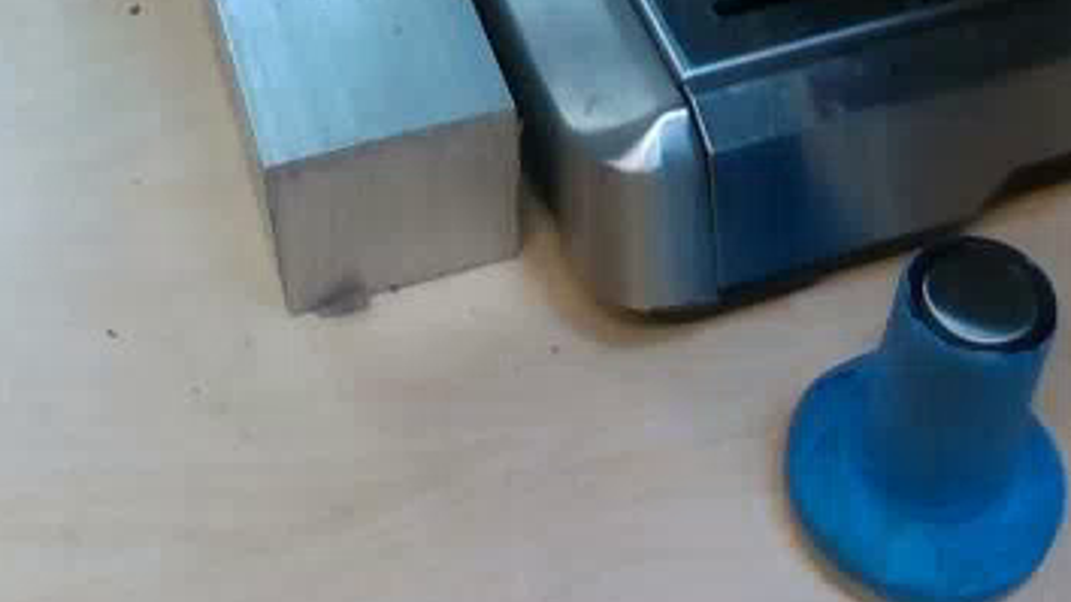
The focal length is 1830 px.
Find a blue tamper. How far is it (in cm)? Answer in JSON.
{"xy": [924, 467], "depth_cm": 32.0}
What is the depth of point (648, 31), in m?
0.358
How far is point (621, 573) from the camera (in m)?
0.344
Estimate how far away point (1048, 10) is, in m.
0.359
